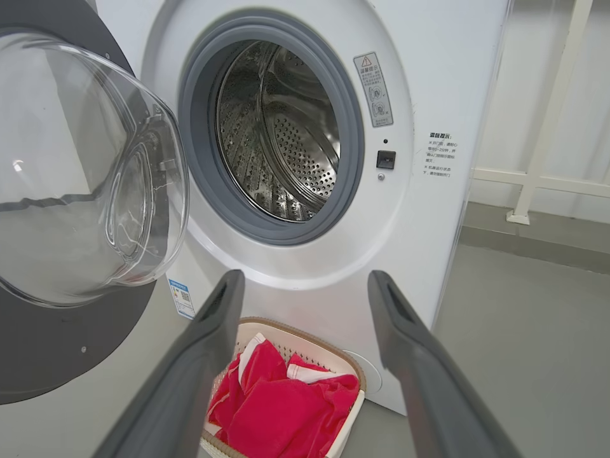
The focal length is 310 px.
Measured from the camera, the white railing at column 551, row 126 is 1059 mm away.
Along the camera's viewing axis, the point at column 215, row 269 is 655 mm out.
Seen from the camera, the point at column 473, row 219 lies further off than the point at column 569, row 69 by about 249 mm.
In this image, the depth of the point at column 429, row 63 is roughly 343 mm.
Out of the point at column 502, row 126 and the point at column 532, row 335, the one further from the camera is the point at column 502, row 126.
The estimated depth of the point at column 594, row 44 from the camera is 1019 mm.
